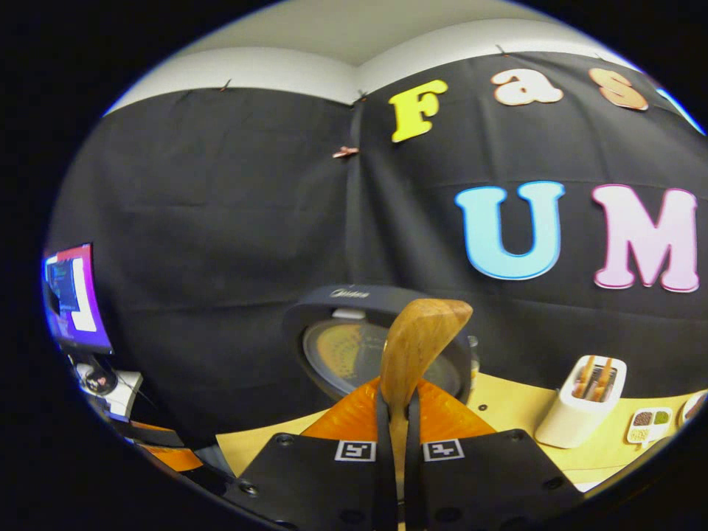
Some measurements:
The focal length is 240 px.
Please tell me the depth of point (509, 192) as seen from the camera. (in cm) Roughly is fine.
~58 cm
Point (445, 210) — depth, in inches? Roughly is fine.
~30 in
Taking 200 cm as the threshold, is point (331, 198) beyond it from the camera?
nope
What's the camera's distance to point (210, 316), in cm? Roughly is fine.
~79 cm
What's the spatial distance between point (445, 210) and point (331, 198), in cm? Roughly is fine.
~58 cm
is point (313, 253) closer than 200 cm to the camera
yep
